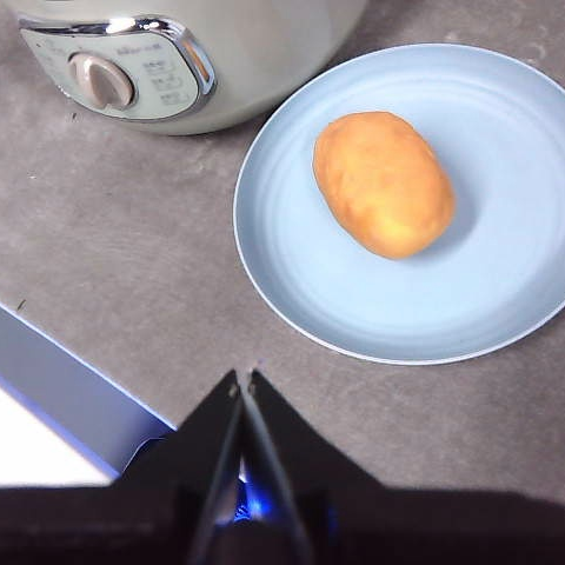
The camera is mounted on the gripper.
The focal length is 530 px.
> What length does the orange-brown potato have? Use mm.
about 85 mm
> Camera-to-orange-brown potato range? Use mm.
about 265 mm
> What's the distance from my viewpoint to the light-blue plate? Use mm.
about 306 mm
